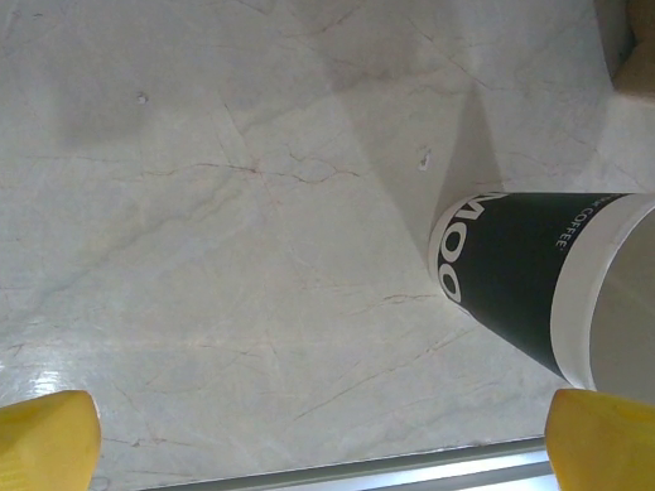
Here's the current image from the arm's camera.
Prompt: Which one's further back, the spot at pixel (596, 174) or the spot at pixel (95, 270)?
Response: The spot at pixel (596, 174).

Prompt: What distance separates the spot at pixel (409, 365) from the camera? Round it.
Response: 27 cm.

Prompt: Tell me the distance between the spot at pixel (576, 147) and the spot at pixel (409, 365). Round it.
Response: 16 cm.

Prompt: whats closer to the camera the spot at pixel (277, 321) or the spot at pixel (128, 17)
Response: The spot at pixel (128, 17).

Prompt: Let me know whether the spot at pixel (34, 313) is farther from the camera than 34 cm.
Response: No.

